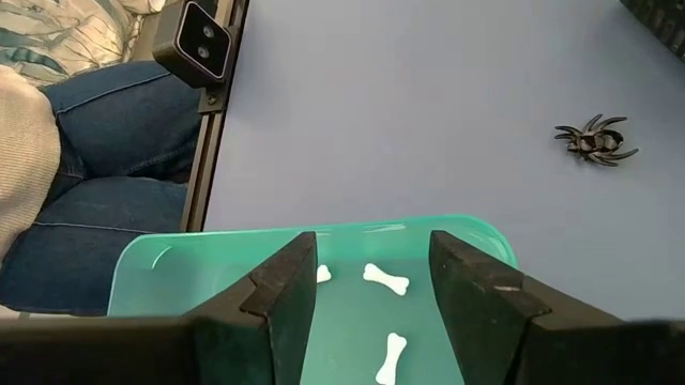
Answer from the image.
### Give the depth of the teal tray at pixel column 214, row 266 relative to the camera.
The teal tray at pixel column 214, row 266 has a depth from the camera of 0.23 meters.

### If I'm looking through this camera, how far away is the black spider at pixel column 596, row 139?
Along the camera's viewing axis, the black spider at pixel column 596, row 139 is 0.17 meters out.

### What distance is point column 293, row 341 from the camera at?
The depth at point column 293, row 341 is 0.08 meters.

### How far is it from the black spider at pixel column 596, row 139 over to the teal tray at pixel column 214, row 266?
From the black spider at pixel column 596, row 139 to the teal tray at pixel column 214, row 266 it is 0.23 meters.

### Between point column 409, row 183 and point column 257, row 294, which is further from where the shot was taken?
Of the two, point column 257, row 294 and point column 409, row 183, the farther is point column 409, row 183.

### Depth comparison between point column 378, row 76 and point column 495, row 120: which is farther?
Of point column 378, row 76 and point column 495, row 120, the one farther from the camera is point column 378, row 76.

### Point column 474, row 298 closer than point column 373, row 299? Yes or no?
yes

